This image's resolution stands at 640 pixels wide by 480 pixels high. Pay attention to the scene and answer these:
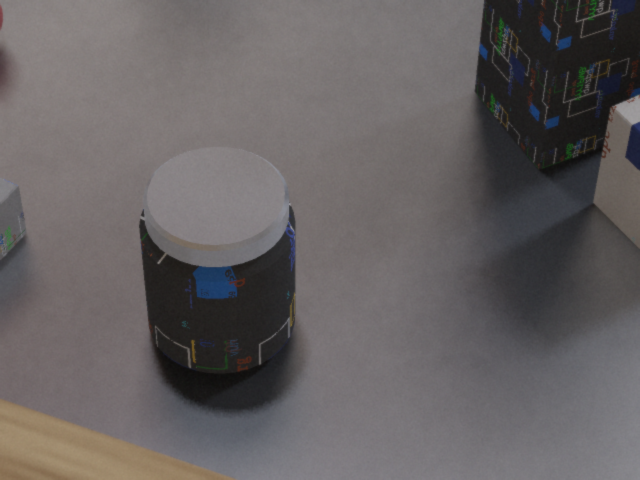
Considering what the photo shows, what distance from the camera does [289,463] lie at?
2.659 feet

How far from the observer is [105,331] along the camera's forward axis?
0.865 meters

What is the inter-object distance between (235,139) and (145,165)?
0.054 metres

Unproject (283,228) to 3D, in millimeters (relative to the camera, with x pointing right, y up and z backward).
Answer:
(-17, 5, -799)

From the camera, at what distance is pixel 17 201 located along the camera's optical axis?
2.918 feet

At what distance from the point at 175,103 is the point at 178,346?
0.200 m

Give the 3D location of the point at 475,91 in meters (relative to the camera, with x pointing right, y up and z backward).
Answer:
(0.091, 0.087, -0.991)

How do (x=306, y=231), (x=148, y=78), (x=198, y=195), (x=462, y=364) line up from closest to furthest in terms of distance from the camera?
(x=198, y=195) → (x=462, y=364) → (x=306, y=231) → (x=148, y=78)

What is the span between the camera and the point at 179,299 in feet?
2.642

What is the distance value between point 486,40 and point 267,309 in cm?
23.4

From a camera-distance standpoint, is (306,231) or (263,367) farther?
(306,231)

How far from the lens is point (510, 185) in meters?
0.941

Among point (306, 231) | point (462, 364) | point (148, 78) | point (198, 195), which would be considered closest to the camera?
point (198, 195)

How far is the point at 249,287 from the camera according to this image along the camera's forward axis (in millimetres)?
798

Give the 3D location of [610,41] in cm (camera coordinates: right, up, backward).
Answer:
(15.5, 10.6, -90.0)

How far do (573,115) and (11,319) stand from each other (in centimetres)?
32.3

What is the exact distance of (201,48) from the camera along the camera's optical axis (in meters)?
1.017

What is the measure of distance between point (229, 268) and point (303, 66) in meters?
0.248

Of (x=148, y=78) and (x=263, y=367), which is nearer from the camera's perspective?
(x=263, y=367)

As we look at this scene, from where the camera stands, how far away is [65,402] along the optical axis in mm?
834

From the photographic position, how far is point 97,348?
2.814 ft
